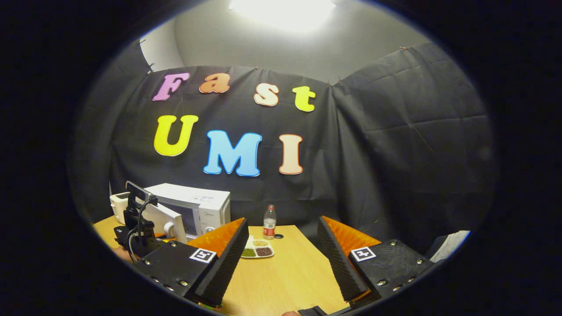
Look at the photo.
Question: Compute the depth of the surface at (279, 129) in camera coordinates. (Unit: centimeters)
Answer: That's 91.5 cm.

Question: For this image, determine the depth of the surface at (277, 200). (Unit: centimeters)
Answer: Roughly 84.3 cm.

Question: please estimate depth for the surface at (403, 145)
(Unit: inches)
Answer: That's 19.3 in.

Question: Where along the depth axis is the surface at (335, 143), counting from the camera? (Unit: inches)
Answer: The depth is 37.5 in.

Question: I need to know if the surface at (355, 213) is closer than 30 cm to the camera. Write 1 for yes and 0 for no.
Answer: 0

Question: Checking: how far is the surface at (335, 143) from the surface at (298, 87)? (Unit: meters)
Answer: Close to 0.600 m.

